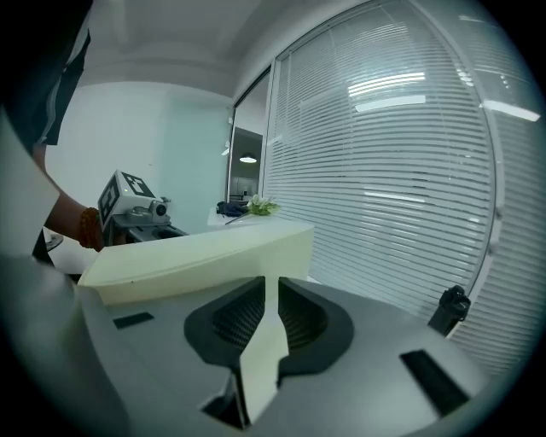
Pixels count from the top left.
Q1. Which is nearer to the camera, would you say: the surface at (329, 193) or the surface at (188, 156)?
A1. the surface at (329, 193)

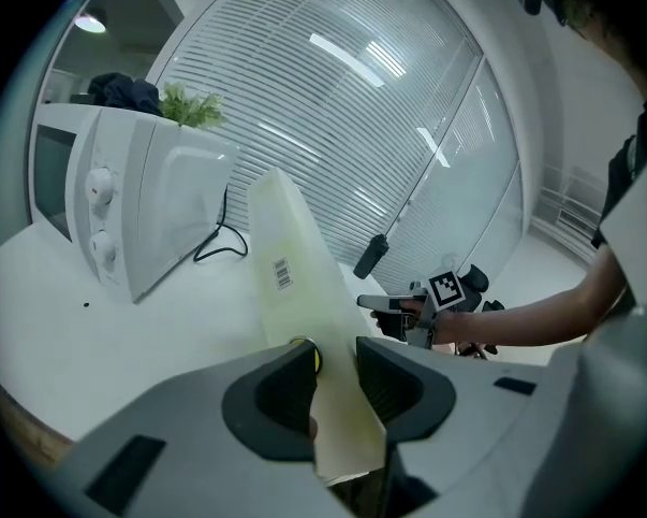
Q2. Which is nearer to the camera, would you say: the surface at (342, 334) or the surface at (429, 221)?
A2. the surface at (342, 334)

